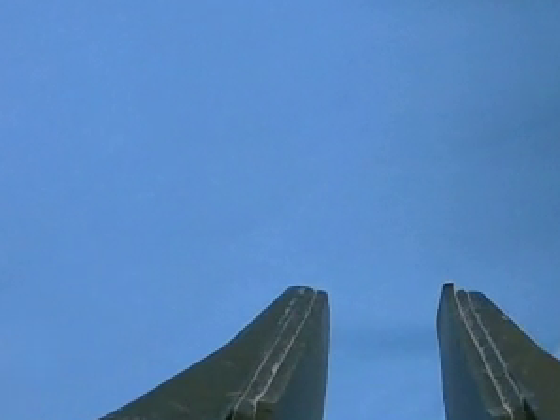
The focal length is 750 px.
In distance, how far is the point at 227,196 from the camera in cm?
28.3

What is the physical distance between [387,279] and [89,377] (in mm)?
142

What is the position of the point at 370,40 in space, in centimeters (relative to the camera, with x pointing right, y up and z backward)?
(3.0, 5.7, -24.6)

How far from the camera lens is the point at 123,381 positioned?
330mm

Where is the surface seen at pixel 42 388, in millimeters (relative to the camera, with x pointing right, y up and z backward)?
(-103, -79, -344)

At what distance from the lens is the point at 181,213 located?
29.0cm

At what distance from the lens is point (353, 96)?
0.836ft

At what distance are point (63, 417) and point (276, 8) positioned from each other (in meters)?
0.210

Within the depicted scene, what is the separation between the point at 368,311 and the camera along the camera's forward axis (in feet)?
0.938

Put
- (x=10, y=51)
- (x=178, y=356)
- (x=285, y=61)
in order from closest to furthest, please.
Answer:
(x=285, y=61)
(x=10, y=51)
(x=178, y=356)

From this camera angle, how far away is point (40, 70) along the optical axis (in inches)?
11.09

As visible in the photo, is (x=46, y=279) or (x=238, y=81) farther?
(x=46, y=279)

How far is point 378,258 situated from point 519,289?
54 mm

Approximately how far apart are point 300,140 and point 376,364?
3.77 inches

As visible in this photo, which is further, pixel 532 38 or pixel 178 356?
pixel 178 356

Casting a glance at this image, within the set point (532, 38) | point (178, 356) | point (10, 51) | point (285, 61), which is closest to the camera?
point (532, 38)

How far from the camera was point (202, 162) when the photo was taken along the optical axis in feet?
0.917

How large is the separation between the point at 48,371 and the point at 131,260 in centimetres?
7.4

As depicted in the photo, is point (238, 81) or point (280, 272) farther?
point (280, 272)

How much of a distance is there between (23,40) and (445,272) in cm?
17.4

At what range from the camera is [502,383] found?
0.294 ft

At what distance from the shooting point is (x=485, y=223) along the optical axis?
260mm

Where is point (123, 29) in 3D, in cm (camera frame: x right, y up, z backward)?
(-5.3, 6.3, -26.7)
